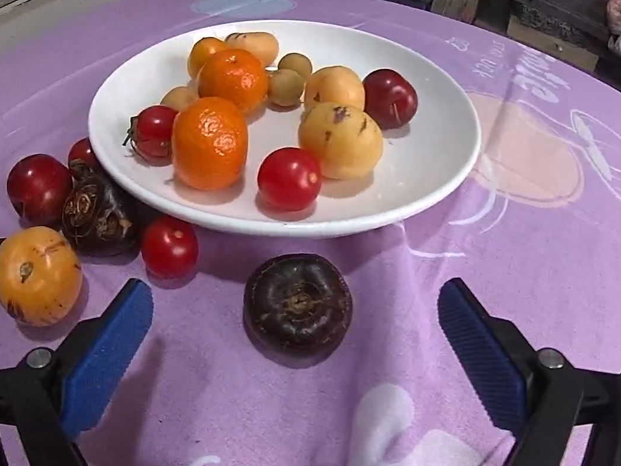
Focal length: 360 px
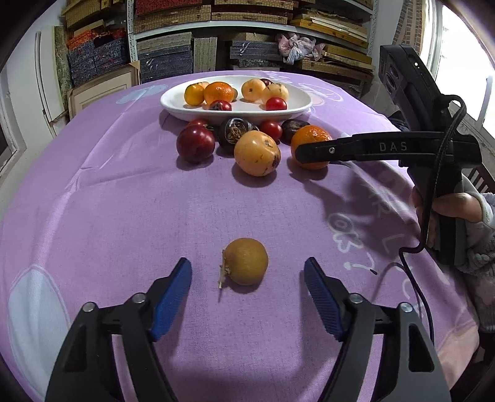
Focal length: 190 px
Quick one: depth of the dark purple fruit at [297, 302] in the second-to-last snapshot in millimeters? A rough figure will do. Measured from the camera, the dark purple fruit at [297, 302] in the second-to-last snapshot is 131 mm away.
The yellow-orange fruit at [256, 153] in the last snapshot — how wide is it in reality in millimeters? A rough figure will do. The yellow-orange fruit at [256, 153] in the last snapshot has a width of 41 mm.
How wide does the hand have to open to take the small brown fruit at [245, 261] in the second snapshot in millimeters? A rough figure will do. To fit around the small brown fruit at [245, 261] in the second snapshot, the fingers should spread 25 mm.
